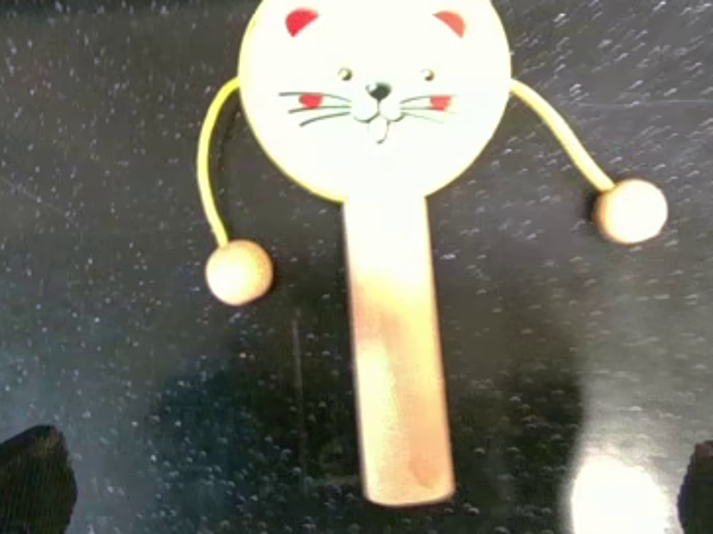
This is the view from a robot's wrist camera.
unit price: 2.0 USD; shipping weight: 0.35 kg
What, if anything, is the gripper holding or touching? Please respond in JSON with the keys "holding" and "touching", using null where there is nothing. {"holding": null, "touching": null}
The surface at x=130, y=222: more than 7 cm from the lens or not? yes
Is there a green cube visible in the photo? No, there is none.
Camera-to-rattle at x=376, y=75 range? 11.5 cm
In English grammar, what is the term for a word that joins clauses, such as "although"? A conjunction.
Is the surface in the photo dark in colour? Yes, it is dark.
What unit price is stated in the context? The stated unit price is 2.0 USD.
